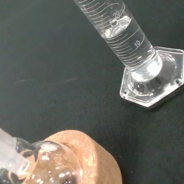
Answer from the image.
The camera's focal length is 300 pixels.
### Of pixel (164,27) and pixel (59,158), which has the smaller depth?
pixel (59,158)

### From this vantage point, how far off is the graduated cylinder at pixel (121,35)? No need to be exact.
21 cm

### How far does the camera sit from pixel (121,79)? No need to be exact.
27 cm

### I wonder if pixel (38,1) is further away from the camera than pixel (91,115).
yes

